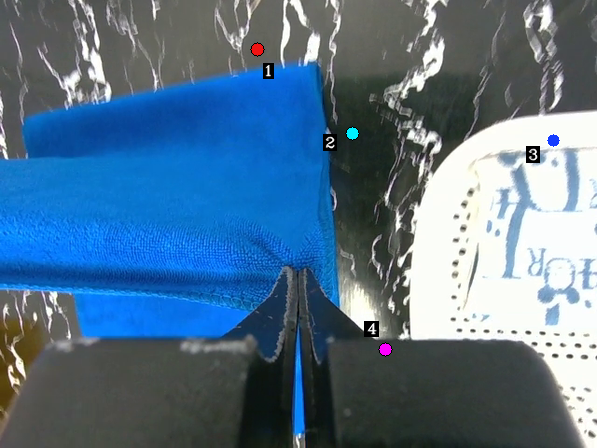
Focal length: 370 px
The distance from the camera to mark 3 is 0.254 m.
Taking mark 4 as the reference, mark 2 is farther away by 0.301 m.
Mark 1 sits 0.337 m from the camera.
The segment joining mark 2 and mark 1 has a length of 0.117 m.
